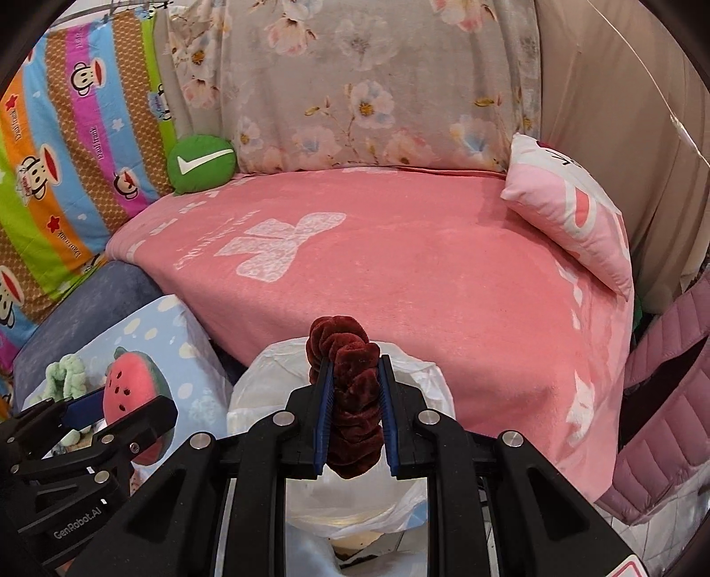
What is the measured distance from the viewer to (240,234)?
0.614 m

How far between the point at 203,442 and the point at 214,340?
2.006 feet

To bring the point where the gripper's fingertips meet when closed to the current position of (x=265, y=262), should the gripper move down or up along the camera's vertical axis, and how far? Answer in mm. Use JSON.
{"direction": "up", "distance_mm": 103}

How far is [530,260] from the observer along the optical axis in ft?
1.374

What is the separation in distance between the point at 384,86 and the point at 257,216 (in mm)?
561

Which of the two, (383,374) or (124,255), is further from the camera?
(124,255)

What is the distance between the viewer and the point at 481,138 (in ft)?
2.212

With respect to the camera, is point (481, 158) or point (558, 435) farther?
point (481, 158)

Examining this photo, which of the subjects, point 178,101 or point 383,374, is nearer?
point 383,374

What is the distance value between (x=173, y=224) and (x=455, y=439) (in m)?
0.998

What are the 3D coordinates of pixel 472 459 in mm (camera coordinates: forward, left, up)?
(60, -31, -43)

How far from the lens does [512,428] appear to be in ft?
0.978

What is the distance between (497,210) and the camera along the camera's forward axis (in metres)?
0.564

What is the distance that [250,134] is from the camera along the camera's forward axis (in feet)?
3.157

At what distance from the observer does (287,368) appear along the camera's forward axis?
368 mm

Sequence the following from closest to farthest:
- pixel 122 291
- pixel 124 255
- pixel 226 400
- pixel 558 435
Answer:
pixel 558 435 → pixel 226 400 → pixel 122 291 → pixel 124 255

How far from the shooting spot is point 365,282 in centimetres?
42.7

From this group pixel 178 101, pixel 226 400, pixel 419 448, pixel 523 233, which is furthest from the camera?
pixel 178 101

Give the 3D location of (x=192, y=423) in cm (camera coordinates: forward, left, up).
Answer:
(29.4, 22.0, -16.7)

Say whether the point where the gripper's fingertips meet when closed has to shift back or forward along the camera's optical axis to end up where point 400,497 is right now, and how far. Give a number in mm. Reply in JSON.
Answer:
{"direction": "forward", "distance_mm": 80}

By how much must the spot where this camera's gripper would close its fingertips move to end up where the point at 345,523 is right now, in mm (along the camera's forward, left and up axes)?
(61, 12, -169)

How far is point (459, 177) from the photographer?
756mm

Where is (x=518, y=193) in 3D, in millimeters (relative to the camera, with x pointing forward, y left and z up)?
(420, -298, 195)

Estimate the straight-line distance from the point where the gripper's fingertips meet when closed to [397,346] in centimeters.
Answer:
22.0

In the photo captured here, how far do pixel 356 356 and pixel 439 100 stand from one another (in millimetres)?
842

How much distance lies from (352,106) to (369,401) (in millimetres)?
935

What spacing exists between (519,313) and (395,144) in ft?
2.356
